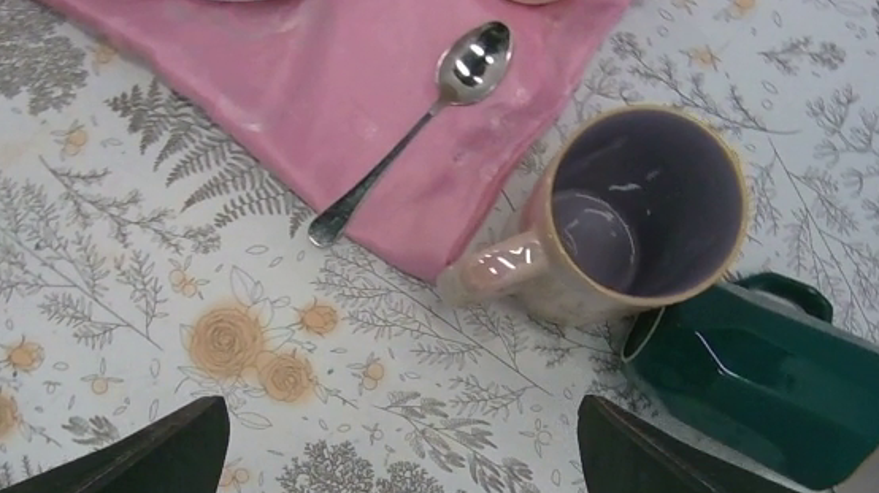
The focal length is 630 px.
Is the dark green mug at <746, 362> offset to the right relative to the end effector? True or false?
true
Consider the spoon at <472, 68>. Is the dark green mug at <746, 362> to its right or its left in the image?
right
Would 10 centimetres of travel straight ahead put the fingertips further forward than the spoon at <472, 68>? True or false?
false
